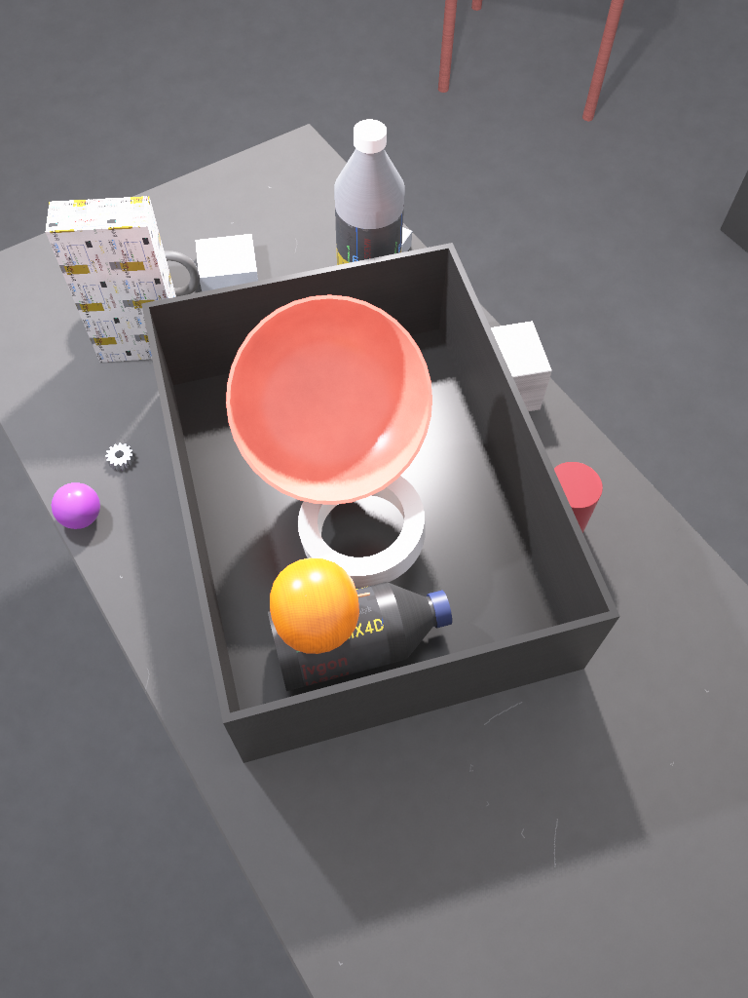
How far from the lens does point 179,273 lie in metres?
0.974

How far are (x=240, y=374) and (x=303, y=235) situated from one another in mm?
353

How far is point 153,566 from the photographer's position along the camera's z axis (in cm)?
79.3

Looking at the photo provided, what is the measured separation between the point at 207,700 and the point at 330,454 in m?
0.237

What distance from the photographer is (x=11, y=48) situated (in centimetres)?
231.9

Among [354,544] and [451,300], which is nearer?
[354,544]

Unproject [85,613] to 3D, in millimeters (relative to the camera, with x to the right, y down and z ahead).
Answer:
(-508, 201, 1521)

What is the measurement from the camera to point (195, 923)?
50.40 inches

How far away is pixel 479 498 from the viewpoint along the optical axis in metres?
0.830

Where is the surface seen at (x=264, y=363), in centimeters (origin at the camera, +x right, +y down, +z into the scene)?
(-9.4, -11.6, 74.1)

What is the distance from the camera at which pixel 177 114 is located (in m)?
2.192

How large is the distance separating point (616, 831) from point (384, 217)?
1.903 ft

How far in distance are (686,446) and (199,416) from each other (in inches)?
45.38

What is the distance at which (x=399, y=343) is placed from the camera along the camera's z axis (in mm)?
735

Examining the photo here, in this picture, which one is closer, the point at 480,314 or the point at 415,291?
the point at 480,314

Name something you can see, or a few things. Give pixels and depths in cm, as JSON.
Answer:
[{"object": "bottle", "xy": [368, 199], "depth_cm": 81.1}, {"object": "ball", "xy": [75, 506], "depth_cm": 77.9}]

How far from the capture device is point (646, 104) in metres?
2.232

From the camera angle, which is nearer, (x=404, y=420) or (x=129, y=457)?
(x=404, y=420)
